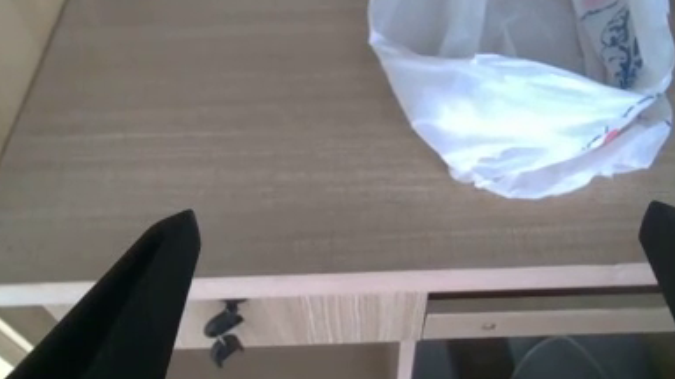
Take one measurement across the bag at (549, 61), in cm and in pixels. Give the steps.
Real size ~ 20.4 cm
Opposite edges: (382, 61), (674, 61)
Apparent size = 674 - 382 = 292 px
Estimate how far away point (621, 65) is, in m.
0.44
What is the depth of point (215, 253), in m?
0.39
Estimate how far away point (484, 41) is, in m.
0.49
